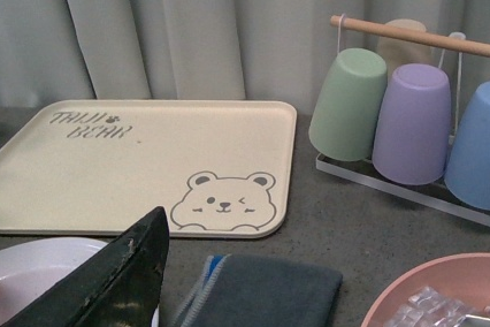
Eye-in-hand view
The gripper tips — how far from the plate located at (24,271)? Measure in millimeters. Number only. 431
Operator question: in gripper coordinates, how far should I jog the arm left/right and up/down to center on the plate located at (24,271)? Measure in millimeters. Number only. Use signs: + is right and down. -270, 261
